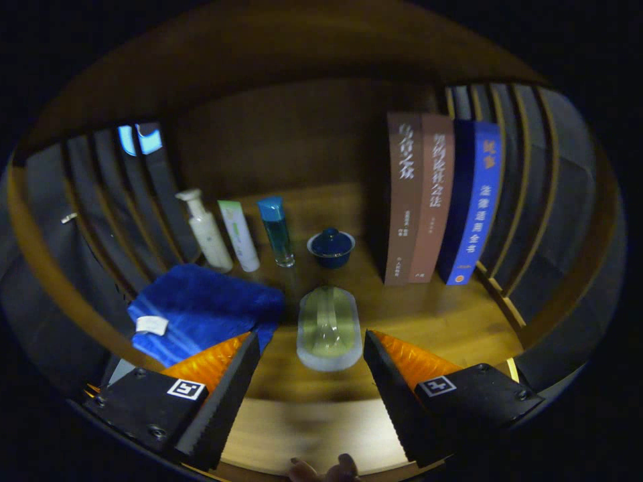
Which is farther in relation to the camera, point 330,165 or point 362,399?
point 330,165

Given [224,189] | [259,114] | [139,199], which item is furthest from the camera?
[224,189]

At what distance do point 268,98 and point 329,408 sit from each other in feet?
1.64

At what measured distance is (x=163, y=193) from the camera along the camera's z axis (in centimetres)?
32.3

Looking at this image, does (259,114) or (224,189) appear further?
(224,189)

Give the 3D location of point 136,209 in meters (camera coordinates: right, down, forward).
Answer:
(-0.288, -0.061, 0.250)

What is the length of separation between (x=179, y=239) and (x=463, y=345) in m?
0.50

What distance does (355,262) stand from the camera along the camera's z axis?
366 millimetres

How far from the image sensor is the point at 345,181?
380 millimetres

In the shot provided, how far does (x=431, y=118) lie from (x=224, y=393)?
28.0 cm

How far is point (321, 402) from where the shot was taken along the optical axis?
163mm

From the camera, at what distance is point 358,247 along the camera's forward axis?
402mm

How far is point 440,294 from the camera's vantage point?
272mm

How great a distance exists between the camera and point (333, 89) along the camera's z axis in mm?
279

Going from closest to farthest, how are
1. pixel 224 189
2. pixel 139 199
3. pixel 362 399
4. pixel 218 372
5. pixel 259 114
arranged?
pixel 218 372 < pixel 362 399 < pixel 139 199 < pixel 259 114 < pixel 224 189

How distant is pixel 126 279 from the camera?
216 millimetres

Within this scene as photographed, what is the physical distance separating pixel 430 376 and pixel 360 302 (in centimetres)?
21.5

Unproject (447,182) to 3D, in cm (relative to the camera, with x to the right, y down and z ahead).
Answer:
(13.8, -7.5, 20.4)

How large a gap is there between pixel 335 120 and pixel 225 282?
1.088 ft

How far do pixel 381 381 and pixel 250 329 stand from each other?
6.81 inches

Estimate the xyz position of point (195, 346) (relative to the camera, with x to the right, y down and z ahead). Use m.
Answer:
(-0.126, 0.121, 0.170)

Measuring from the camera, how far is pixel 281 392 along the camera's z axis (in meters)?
0.17

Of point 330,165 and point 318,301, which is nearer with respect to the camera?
point 318,301
